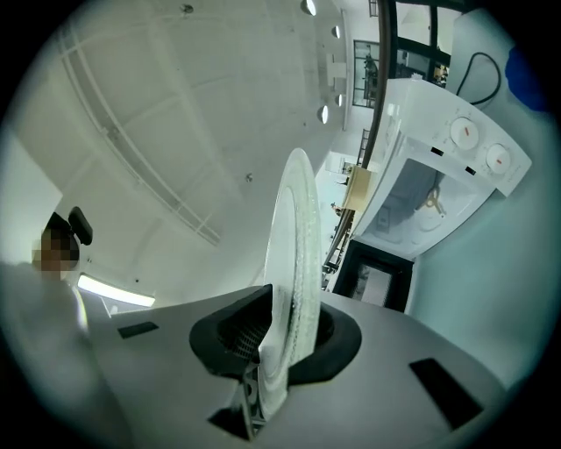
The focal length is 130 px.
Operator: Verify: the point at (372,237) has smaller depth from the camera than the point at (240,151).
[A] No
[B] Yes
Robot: [B] Yes
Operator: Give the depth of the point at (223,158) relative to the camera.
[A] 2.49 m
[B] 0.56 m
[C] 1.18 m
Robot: [A] 2.49 m
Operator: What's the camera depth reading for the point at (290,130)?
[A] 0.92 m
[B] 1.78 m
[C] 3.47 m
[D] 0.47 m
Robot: [C] 3.47 m
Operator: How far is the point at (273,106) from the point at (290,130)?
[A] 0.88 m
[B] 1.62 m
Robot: [A] 0.88 m
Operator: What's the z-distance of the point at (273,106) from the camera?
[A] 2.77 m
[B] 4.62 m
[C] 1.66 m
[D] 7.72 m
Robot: [A] 2.77 m
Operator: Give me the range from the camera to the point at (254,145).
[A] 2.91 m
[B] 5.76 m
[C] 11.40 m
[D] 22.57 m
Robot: [A] 2.91 m
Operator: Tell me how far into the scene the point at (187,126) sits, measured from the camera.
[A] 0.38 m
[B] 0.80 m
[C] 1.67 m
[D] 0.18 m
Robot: [C] 1.67 m
